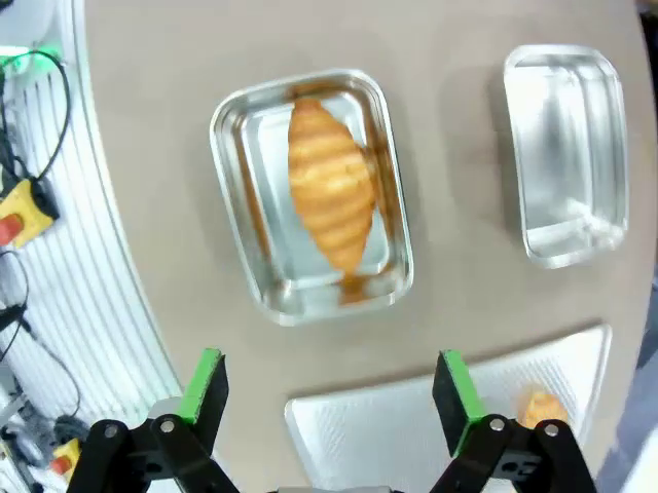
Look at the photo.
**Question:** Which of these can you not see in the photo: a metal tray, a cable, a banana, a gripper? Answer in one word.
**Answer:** Banana

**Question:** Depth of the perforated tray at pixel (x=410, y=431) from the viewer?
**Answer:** 16.0 inches.

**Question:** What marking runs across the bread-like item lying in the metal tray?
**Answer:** Curved ridges or stripes

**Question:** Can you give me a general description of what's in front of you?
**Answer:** I'm looking down at a beige table with two deep metal trays and a flatter, textured silver tray. One deep tray holds a golden-brown item that looks like a croissant, the other deep tray is empty, and a smaller golden item sits on the flat one. My black gripper fingers with green pads are at the bottom, and there are cables and a ridged metal surface on the left.

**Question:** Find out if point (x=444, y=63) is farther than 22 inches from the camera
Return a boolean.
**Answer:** False

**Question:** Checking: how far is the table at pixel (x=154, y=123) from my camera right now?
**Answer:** Maybe 11.8 inches.

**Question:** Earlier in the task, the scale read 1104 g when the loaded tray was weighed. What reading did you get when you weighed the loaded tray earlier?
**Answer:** The scale read 1104 g for the loaded tray.

